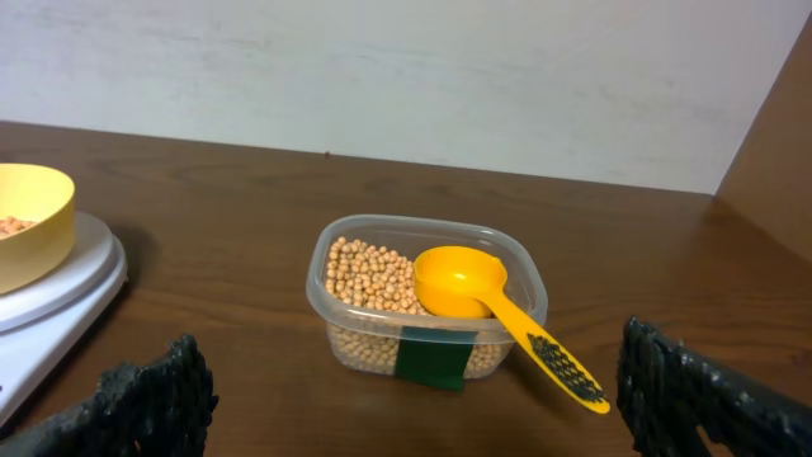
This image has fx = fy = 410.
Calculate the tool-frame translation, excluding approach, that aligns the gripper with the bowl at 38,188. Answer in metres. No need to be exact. left by 0.27 / down by 0.03
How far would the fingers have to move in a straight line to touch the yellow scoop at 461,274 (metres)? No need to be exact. 0.20
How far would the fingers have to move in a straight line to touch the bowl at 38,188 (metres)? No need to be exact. 0.35
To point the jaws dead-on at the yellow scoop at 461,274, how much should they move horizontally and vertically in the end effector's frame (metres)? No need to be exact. right by 0.04 / down by 0.08
